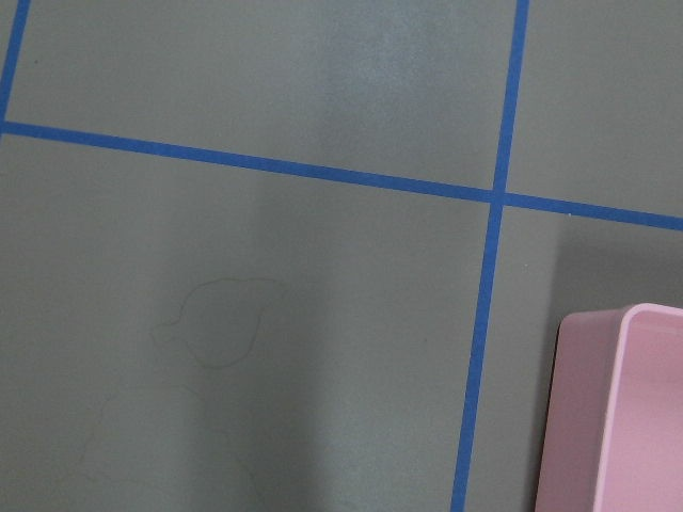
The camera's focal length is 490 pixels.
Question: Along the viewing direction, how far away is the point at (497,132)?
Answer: Estimated at 38.9 centimetres.

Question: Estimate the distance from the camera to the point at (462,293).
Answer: Around 37.9 centimetres.

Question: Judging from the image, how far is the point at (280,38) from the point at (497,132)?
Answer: Best guess: 18.9 centimetres.

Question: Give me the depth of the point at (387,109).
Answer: 39.1 centimetres.

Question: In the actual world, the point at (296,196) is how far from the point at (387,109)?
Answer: roughly 10.1 centimetres

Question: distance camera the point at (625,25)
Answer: 39.4 centimetres, roughly.

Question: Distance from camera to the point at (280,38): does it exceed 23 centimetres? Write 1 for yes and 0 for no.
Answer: 1

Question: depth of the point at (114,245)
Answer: Depth: 38.5 centimetres.

